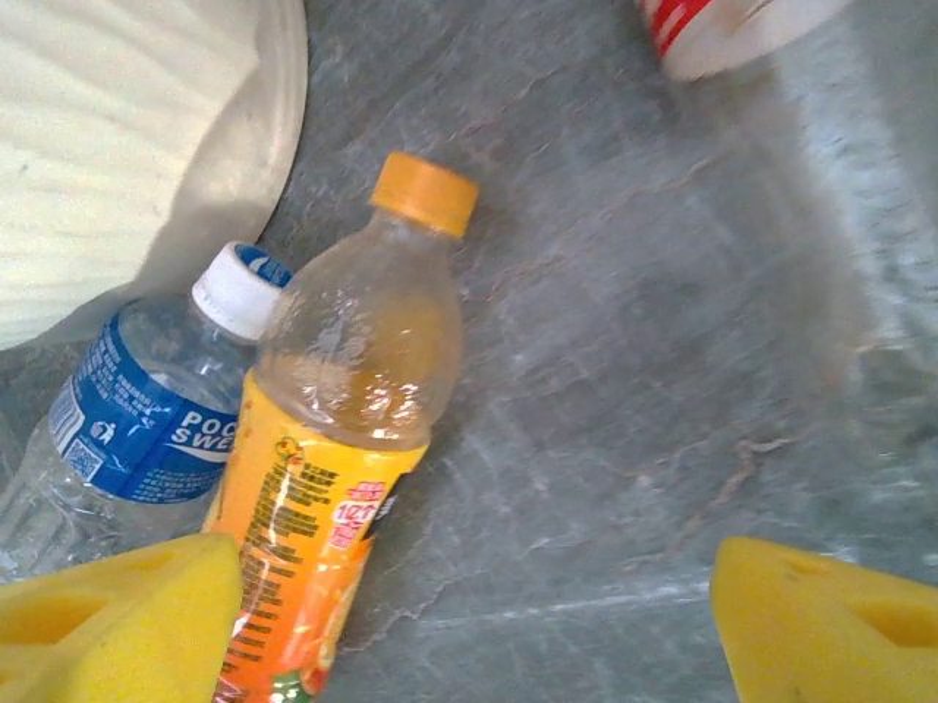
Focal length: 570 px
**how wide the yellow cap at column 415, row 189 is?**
1.7 centimeters

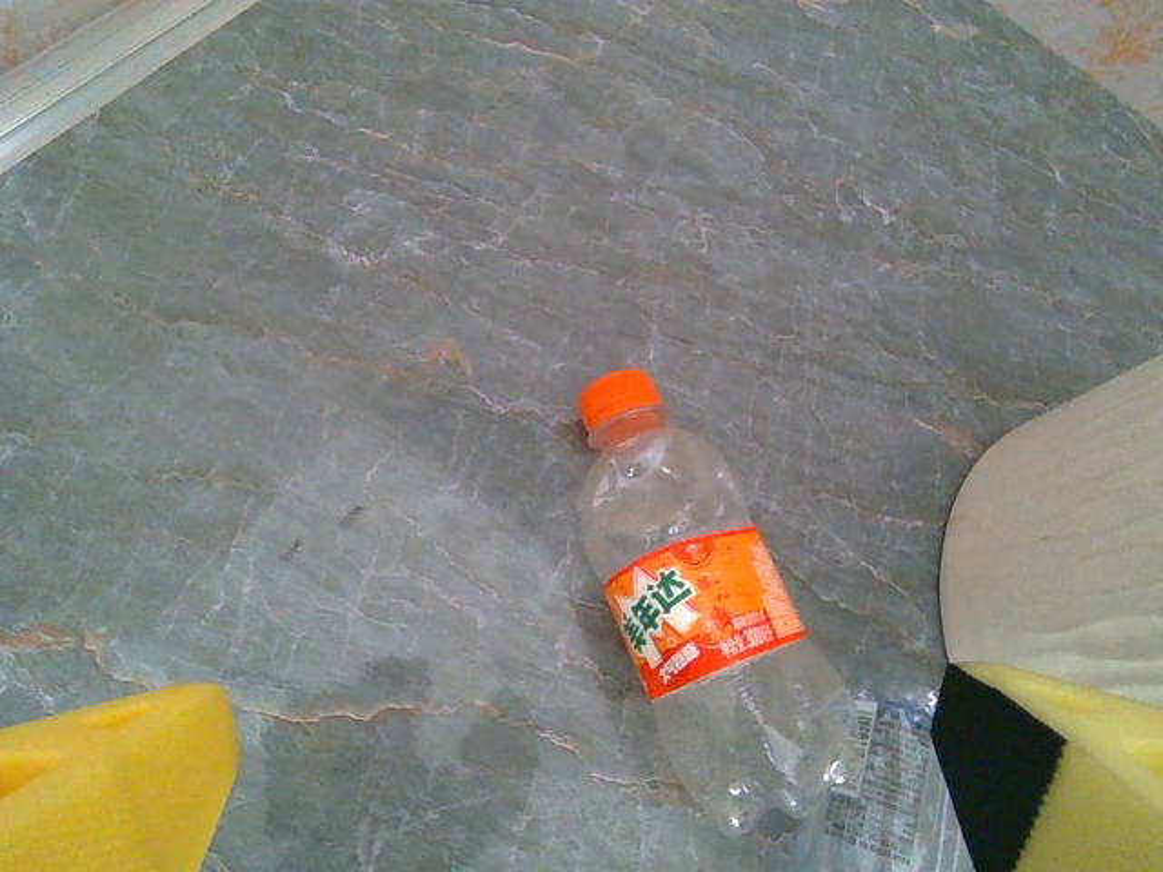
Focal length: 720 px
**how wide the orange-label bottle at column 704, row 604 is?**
5.5 centimeters

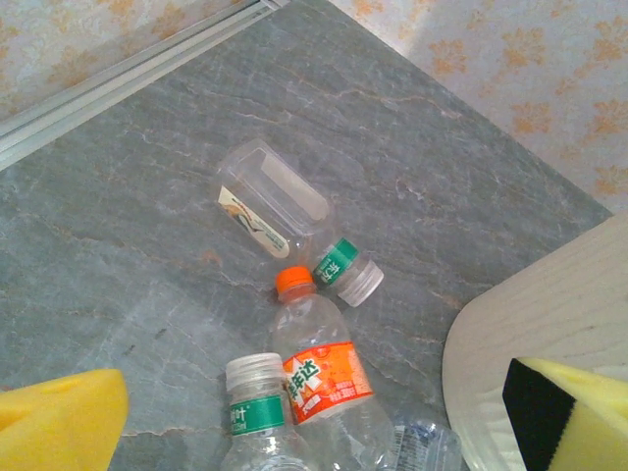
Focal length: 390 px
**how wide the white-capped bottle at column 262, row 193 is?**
6.6 centimeters

